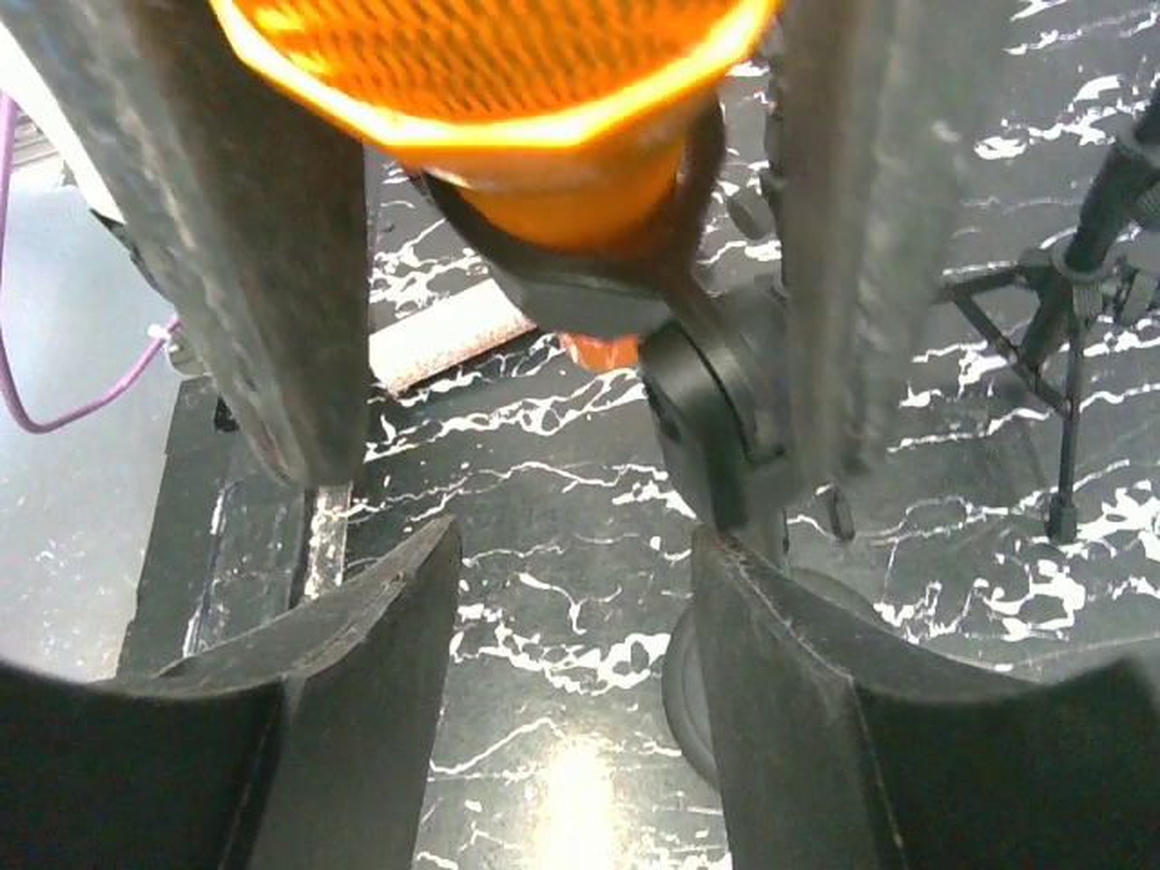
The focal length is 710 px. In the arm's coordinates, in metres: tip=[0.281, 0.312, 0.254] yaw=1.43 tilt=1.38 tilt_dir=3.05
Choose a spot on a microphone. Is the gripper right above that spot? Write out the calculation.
Microphone: pixel (550, 107)
Where the gripper would land: (573, 536)
Error right in the picture ≈ 0.026 m, ignoring height (the point only appears left of the landing spot because of the viewpoint)
Error up in the picture ≈ -0.010 m, ignoring height (the point only appears above the landing spot because of the viewpoint)
Picture right, in the arm's axes = (cos(yaw), sin(yaw)) = (cos(1.43), sin(1.43)) = (0.140, 0.990)
Picture up, in the arm's axes = (-sin(yaw), cos(yaw)) = (-0.990, 0.140)
Move = error right · picture right + error up · picture up = 0.026 · (0.140, 0.990) + (-0.010) · (-0.990, 0.140) = (0.014, 0.024) m
Target = tip + move = (0.281, 0.312) + (0.014, 0.024) = (0.295, 0.336) m
Length of the move = √(0.014² + 0.024²) = 0.028 m
Lined up (within 0.02 m)? 0.028 ≥ 0.02, so no
